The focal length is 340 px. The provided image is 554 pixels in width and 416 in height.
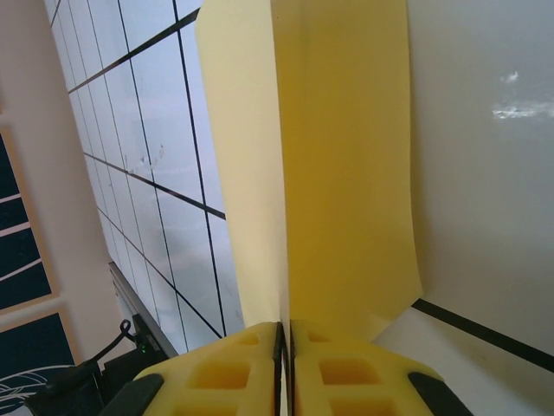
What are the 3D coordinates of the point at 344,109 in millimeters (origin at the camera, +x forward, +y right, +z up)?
(85, 17, 25)

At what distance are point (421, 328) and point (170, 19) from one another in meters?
0.188

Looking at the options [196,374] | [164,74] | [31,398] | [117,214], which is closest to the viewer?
[196,374]

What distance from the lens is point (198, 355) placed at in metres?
0.071

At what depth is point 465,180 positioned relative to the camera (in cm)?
7.8

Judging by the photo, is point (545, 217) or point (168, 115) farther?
point (168, 115)

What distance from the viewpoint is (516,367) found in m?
0.080

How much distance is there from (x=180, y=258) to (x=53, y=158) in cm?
47.7

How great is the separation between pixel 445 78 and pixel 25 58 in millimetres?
700

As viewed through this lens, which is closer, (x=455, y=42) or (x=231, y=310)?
(x=455, y=42)

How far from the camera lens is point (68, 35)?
43.8 centimetres

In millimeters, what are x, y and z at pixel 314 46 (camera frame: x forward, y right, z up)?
(81, 9, 39)

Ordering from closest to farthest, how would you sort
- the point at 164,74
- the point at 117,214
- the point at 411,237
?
the point at 411,237 → the point at 164,74 → the point at 117,214

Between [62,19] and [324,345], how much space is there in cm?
54.6

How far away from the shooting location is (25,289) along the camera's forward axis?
62.5 centimetres

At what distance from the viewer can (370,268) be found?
0.315 feet

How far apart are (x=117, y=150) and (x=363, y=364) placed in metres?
0.371

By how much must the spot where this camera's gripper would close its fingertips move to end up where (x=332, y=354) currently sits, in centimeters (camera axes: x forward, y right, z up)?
(-2.3, 0.9, 0.5)

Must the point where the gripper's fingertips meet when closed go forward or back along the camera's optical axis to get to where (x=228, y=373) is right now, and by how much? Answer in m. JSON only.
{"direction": "back", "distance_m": 0.023}

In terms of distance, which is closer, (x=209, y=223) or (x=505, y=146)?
(x=505, y=146)

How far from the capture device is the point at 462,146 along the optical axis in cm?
7.7

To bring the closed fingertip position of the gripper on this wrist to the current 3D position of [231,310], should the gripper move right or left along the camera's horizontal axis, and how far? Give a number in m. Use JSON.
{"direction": "left", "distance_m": 0.031}

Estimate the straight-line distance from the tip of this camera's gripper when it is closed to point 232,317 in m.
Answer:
0.133

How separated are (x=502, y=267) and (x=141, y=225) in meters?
0.350

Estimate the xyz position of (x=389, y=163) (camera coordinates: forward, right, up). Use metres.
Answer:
(0.088, 0.029, 0.012)

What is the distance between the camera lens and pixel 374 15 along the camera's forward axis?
79 mm

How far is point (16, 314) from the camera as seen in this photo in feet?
2.056
